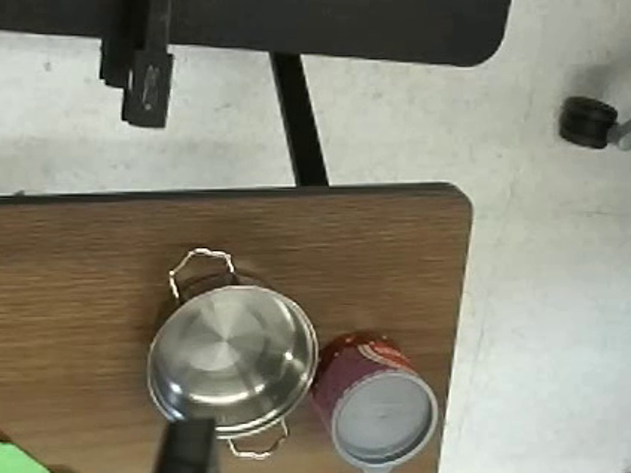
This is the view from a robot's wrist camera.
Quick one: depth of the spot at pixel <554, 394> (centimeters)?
Estimated at 160.0 centimeters.
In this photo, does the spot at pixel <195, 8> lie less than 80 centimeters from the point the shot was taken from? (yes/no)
Yes.
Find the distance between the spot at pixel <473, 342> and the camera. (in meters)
It's roughly 1.534 meters from the lens.
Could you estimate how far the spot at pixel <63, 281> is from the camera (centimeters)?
Around 60.6 centimeters.
